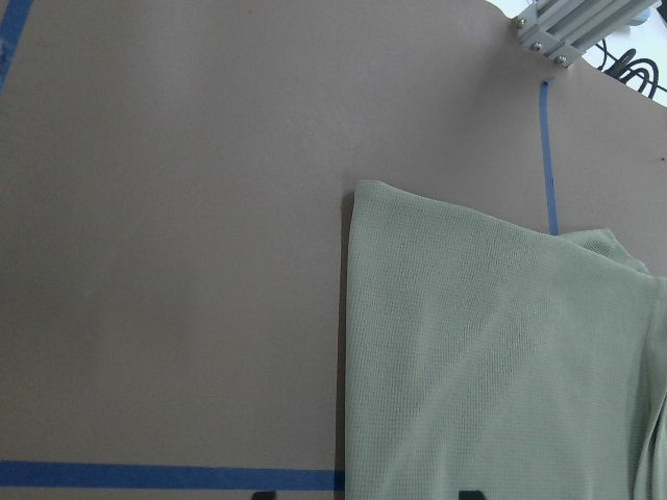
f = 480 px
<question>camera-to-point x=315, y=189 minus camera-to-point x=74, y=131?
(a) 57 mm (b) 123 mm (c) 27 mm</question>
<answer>(a)</answer>
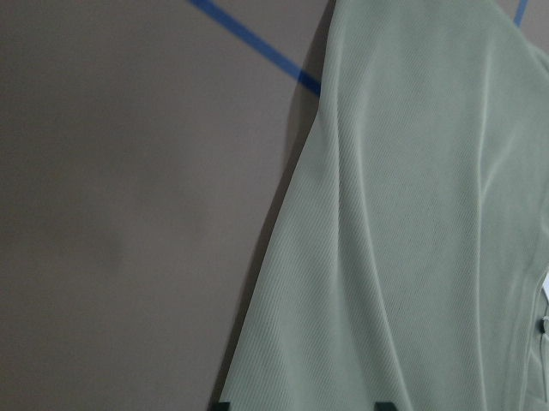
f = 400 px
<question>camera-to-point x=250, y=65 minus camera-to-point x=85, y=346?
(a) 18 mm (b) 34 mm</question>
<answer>(b)</answer>
